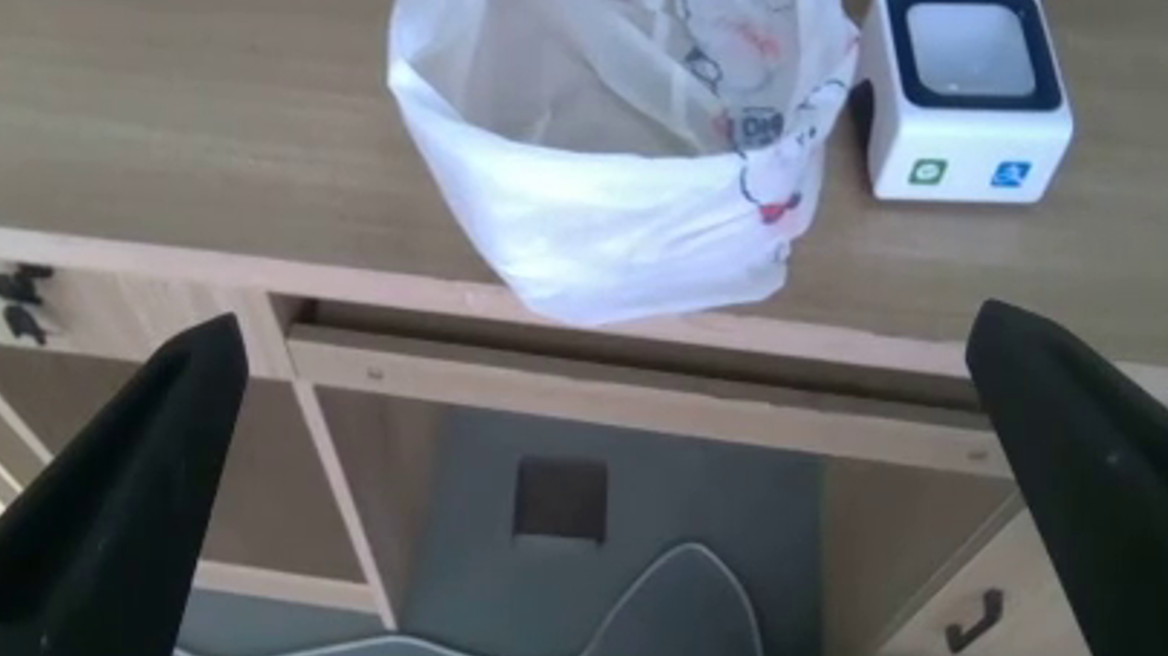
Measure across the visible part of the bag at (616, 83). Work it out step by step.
Physical span ≈ 22.1 cm
Edge pixels: (388, 83), (845, 83)
Apparent span = 845 - 388 = 457 px
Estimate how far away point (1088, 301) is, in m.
0.498
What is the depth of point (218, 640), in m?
1.107
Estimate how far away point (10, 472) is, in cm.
86.0
